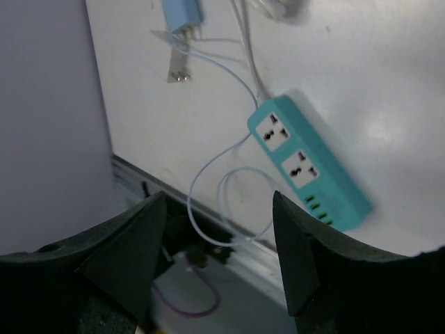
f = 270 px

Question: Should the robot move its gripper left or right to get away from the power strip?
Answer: left

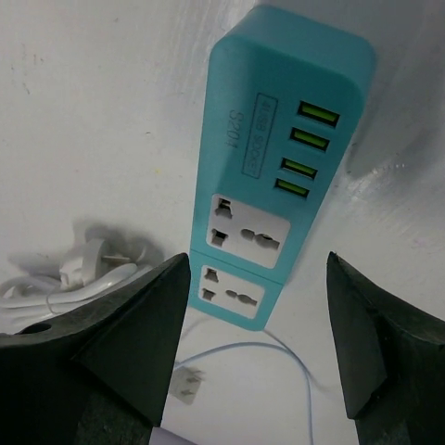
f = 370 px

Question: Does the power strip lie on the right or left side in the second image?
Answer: right

